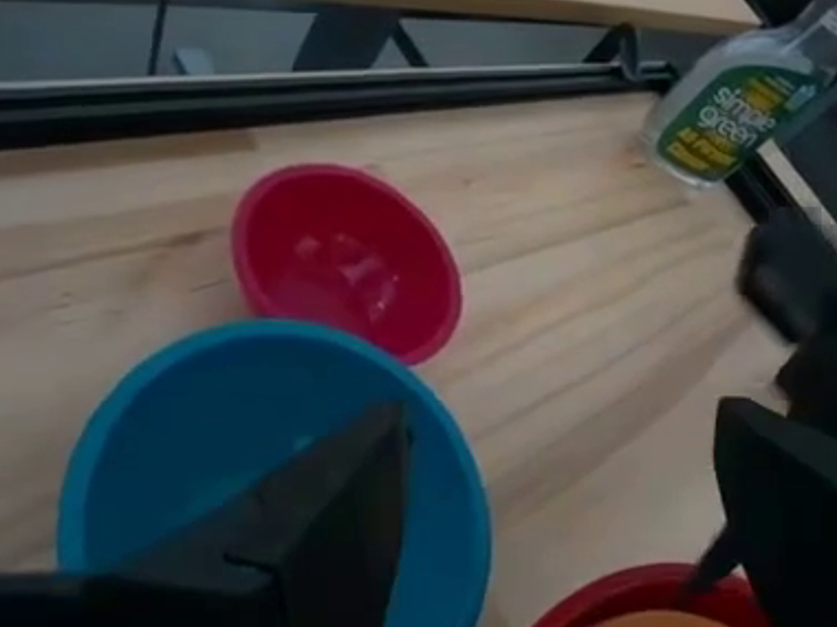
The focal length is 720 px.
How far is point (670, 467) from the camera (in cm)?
47.0
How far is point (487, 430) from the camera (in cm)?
40.1
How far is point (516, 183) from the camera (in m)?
0.540
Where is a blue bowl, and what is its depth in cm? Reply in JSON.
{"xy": [241, 458], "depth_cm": 30.2}
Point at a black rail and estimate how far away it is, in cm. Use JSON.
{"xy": [197, 95], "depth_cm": 38.8}
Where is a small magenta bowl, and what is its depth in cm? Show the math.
Position in the image: (346, 260)
Edges: (235, 218), (461, 292)
Size in the image = sqrt((461 - 235)^2 + (292 - 218)^2) = 238 px
Physical size: about 11.5 cm
Depth = focal length * physical size / size in the image = 720 * 11.5 / 238 = 34.8 cm
